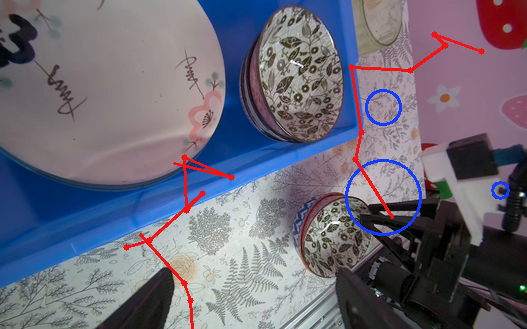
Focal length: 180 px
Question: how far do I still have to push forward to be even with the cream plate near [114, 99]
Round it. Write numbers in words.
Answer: twelve centimetres

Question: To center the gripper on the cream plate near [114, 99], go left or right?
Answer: left

